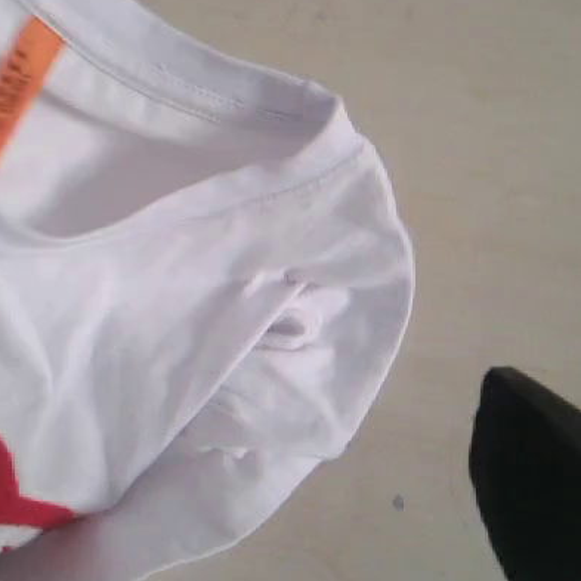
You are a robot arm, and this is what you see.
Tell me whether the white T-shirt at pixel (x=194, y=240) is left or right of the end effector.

left

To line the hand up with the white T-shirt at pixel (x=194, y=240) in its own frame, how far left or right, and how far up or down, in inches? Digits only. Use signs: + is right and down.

-0.6, 1.4

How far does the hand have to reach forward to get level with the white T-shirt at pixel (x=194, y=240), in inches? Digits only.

7.3

